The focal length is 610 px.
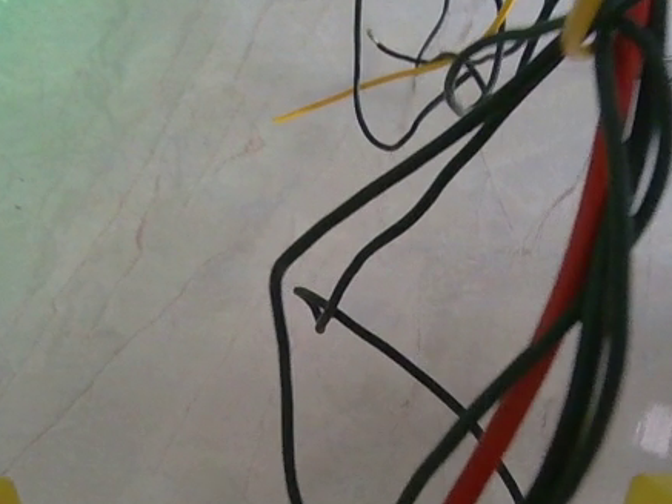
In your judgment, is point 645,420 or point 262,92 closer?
point 645,420

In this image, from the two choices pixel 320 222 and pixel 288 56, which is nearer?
pixel 320 222

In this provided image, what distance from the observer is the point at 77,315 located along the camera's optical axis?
0.648ft

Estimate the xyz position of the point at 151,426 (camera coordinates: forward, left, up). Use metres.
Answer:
(0.184, 0.058, -0.054)

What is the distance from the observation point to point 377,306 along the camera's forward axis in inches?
7.72

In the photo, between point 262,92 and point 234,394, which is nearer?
point 234,394

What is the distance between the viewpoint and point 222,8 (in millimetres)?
241

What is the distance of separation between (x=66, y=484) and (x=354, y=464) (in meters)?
0.088

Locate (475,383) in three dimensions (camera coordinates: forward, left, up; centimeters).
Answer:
(18.6, -4.3, -4.1)

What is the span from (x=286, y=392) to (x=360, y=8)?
0.150 metres

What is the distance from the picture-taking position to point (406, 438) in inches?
7.13

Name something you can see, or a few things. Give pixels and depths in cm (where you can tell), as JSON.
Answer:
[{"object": "table", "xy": [63, 218], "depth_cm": 21.0}, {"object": "red cable", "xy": [532, 372]}]

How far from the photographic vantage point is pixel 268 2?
242 mm

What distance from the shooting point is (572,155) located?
21.4 centimetres

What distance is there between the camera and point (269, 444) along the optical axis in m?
0.181

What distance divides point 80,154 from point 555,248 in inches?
6.71

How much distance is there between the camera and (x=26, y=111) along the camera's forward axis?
0.744 ft
